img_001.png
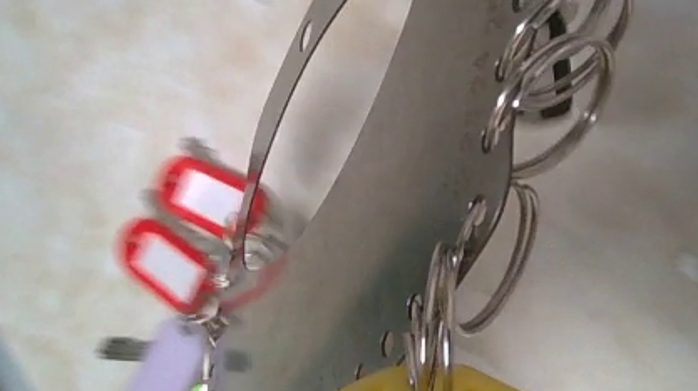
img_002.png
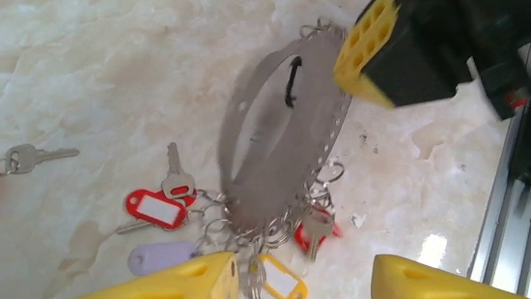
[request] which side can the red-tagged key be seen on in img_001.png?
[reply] Left.
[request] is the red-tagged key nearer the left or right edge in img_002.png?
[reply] Left.
